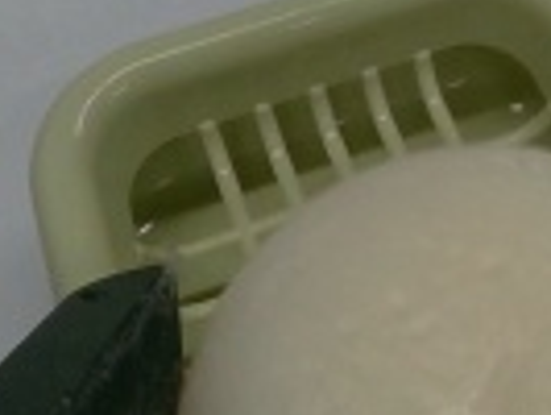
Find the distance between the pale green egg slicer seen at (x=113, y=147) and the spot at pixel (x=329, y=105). Approximately 3.3 cm.
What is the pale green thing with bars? A slatted dish, like a soap dish
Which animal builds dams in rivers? The beaver
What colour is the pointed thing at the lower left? It is very dark, almost black.
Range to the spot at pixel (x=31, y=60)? Approximately 17.9 cm.
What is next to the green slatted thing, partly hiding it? A big, rounded, off-white object is next to it and partly hides it.
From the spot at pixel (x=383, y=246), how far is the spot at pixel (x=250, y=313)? Approximately 1.4 cm.
